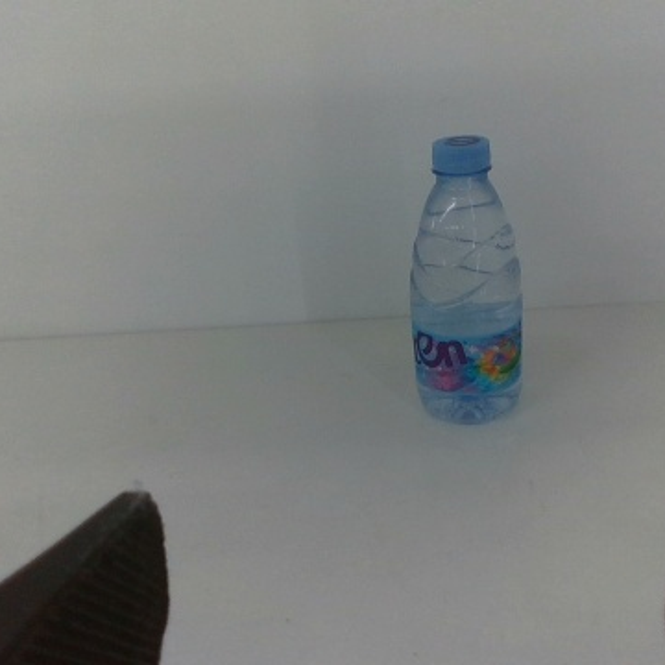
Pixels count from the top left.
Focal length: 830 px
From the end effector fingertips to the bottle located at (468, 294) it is 35.6 cm.
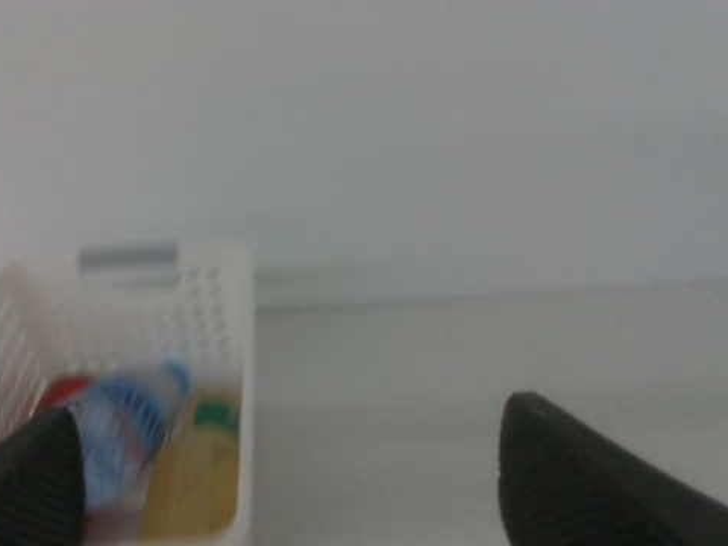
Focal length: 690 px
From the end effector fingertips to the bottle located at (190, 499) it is 29.2 cm.
